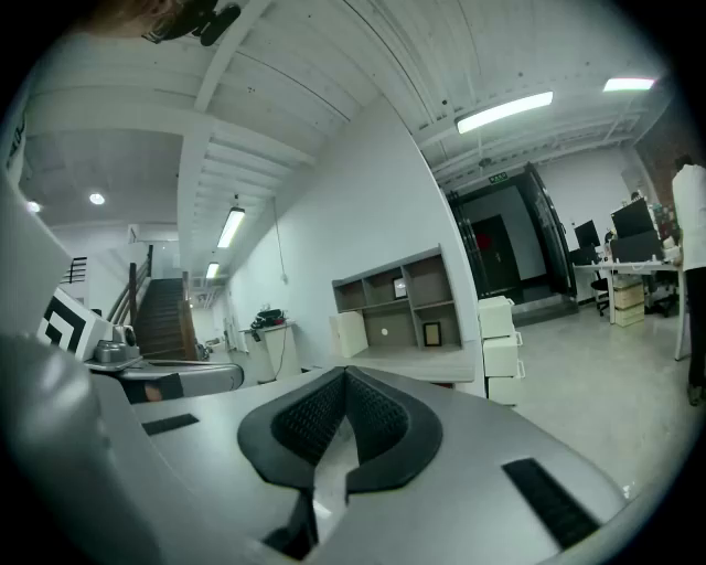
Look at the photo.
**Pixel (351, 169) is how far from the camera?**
1.33 metres

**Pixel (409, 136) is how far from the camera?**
0.99 metres

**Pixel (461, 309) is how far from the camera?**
0.89 metres

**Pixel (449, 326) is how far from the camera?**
0.94 metres

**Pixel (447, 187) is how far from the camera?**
2.60 metres

